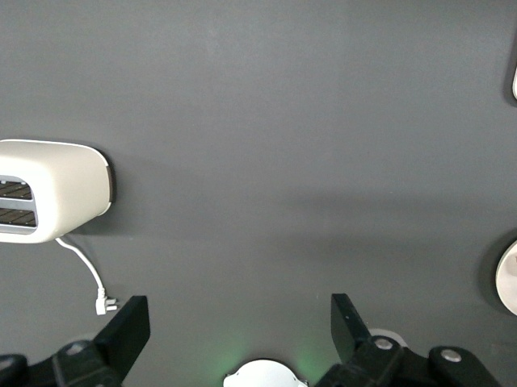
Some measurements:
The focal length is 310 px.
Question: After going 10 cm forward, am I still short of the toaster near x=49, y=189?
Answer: Yes

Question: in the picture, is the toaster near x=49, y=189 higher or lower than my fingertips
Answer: Higher

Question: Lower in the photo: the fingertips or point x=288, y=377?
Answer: Point x=288, y=377

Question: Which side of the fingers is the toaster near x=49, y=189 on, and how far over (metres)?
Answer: 0.289 m to the left

